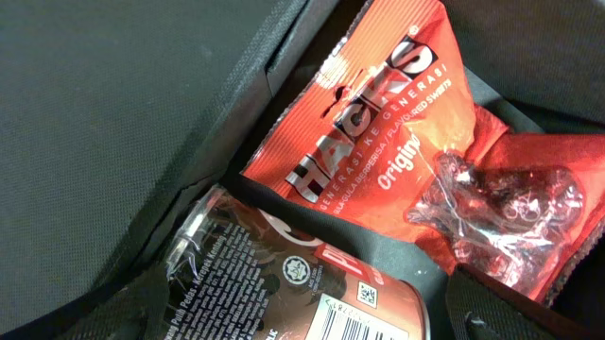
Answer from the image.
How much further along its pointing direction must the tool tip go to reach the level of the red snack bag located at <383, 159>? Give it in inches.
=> 1.8in
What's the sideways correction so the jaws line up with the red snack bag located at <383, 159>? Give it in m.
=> Right: 0.034m
